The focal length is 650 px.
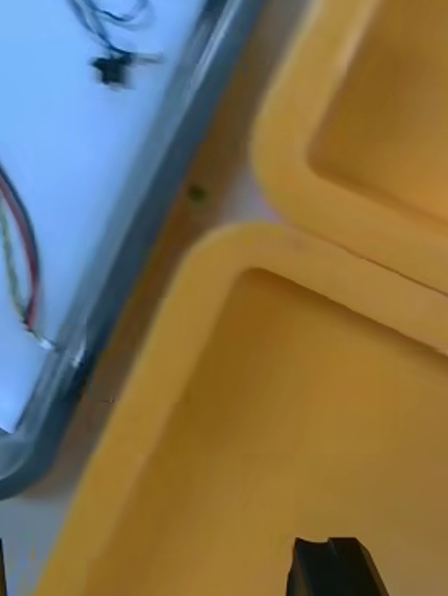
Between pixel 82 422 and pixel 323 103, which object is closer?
pixel 323 103

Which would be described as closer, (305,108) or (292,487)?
(305,108)

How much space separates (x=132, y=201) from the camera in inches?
9.33

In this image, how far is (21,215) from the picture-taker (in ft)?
0.84

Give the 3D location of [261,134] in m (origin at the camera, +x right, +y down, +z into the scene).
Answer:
(0.010, -0.046, 0.181)

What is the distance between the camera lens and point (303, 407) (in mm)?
268

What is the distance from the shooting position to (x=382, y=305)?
19.1 cm

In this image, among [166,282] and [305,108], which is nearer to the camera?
[305,108]

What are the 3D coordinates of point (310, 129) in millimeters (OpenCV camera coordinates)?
(24, -47, 181)

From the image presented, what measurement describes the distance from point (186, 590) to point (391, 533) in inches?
3.57

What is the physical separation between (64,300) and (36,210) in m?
0.04

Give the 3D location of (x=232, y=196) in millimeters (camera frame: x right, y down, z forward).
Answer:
(3, -40, 250)

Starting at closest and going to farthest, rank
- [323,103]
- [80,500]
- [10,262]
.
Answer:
[323,103], [80,500], [10,262]

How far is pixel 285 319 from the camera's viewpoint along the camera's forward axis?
10.25 inches

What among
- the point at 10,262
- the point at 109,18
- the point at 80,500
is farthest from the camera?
the point at 10,262

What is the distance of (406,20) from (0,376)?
0.21 m

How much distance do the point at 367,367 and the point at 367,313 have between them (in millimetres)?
76

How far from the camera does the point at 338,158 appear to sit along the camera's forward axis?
0.802 feet

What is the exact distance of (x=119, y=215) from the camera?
0.25m

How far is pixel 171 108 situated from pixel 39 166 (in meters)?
0.06

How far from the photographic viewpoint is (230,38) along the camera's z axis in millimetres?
212

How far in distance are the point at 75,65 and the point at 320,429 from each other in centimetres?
17.4

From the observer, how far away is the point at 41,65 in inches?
9.49
